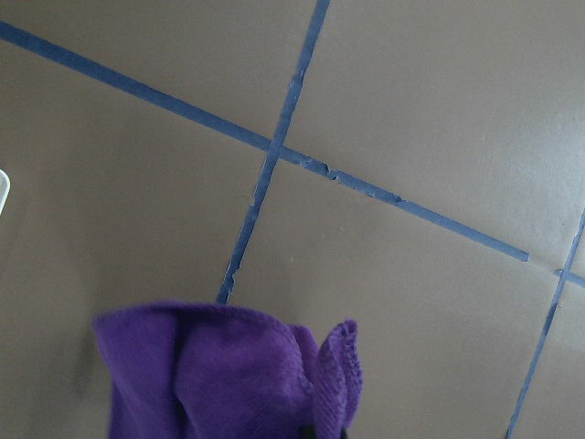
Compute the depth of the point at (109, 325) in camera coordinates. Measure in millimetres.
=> From the viewpoint of this photo, the point at (109, 325) is 264mm away.
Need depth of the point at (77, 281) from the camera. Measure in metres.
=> Seen from the camera, the point at (77, 281) lies at a depth of 0.286m.
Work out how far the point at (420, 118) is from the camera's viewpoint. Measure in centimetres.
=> The distance between the lens and the point at (420, 118) is 38.4cm.
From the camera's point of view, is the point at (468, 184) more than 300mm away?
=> yes
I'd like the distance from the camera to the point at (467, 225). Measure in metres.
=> In camera coordinates, the point at (467, 225) has a depth of 0.427m.
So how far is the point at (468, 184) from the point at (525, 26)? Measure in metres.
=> Between the point at (468, 184) and the point at (525, 26), the distance is 0.168m.
